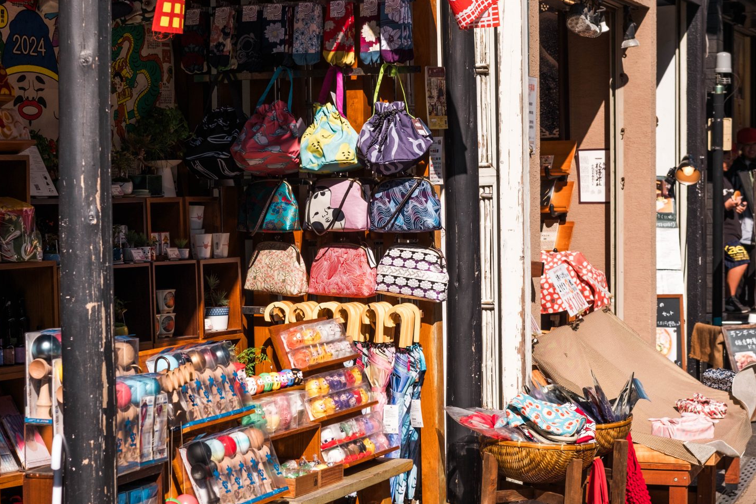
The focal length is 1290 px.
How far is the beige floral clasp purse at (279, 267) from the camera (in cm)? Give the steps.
Opposite edges: (245, 280), (307, 280)
Physical size ≈ 31.8 cm
Size in pixels = 307 - 245 = 62 px
Distance = focal length * physical size / size in pixels = 1290 * 31.8 / 62 = 661.6 cm
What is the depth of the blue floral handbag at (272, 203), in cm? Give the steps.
Opposite edges: (240, 213), (298, 213)
Physical size ≈ 29.6 cm
Size in pixels = 298 - 240 = 58 px
Distance = focal length * physical size / size in pixels = 1290 * 29.6 / 58 = 658.3 cm
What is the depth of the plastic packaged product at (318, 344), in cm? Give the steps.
Opposite edges: (276, 353), (344, 331)
Physical size ≈ 29.2 cm
Size in pixels = sqrt((344 - 276)^2 + (353 - 331)^2) = 71 px
Distance = focal length * physical size / size in pixels = 1290 * 29.2 / 71 = 530.5 cm
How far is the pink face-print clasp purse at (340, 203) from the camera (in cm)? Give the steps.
Opposite edges: (305, 209), (368, 209)
Physical size ≈ 30.5 cm
Size in pixels = 368 - 305 = 63 px
Distance = focal length * physical size / size in pixels = 1290 * 30.5 / 63 = 624.5 cm
